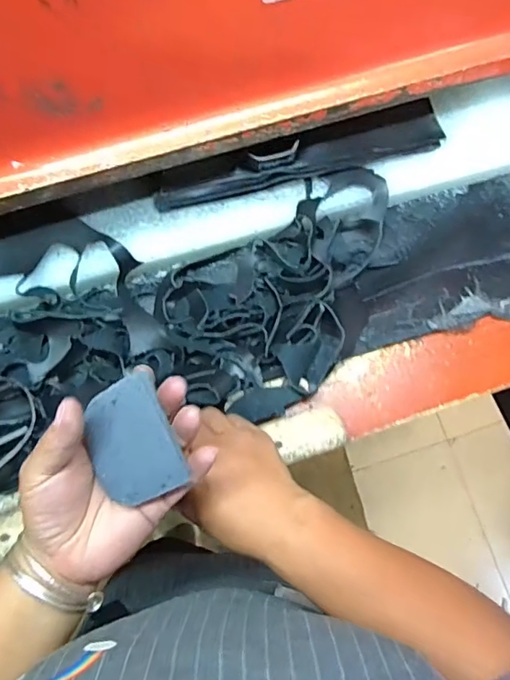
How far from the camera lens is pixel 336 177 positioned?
508mm

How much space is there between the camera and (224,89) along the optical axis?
0.456 meters

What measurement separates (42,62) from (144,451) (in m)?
0.263

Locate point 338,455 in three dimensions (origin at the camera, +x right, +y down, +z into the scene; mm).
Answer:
(226, 314, 1368)

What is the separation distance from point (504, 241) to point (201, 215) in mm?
316

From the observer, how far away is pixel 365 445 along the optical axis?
1.440 meters

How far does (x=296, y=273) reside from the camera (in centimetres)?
50.2

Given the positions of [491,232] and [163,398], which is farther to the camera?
[491,232]

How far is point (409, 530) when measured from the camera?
4.732 feet

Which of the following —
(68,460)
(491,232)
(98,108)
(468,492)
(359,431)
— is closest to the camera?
(68,460)

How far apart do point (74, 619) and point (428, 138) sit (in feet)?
1.714

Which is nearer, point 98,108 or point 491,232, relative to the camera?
point 98,108

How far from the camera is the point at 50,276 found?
47.9cm

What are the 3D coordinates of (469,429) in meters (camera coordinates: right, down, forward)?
(0.618, 0.257, 1.458)

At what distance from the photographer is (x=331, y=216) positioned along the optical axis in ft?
1.706

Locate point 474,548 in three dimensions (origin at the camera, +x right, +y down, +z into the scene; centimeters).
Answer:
(61.8, 59.0, 142.6)

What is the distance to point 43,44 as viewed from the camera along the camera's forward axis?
1.055 ft

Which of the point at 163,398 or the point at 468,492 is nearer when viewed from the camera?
the point at 163,398

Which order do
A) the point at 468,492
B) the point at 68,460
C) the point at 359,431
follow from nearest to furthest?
the point at 68,460, the point at 359,431, the point at 468,492

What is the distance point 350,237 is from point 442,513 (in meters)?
1.182

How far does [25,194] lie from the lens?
42.9cm

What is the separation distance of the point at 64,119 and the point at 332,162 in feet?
0.834
